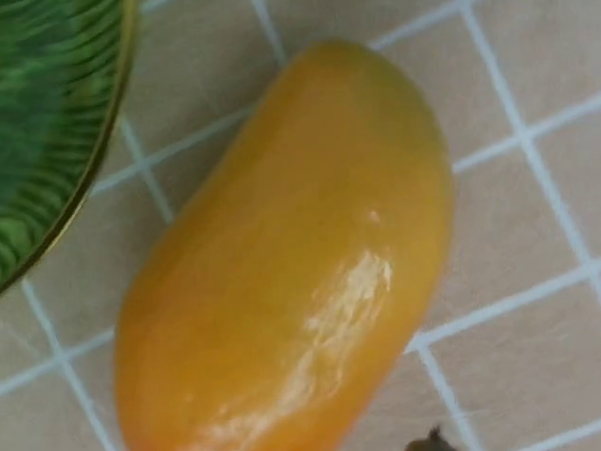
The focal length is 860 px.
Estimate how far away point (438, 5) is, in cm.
22.3
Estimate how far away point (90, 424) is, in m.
0.261
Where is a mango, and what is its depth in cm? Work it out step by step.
Pixel: (285, 291)
Edge pixels: (178, 216), (391, 368)
Size in the image = sqrt((391 - 178)^2 + (368 - 216)^2) = 262 px
Real size ≈ 6.3 cm
Distance from the camera = focal length * real size / size in the image = 860 * 6.3 / 262 = 20.7 cm
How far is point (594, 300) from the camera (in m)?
0.225
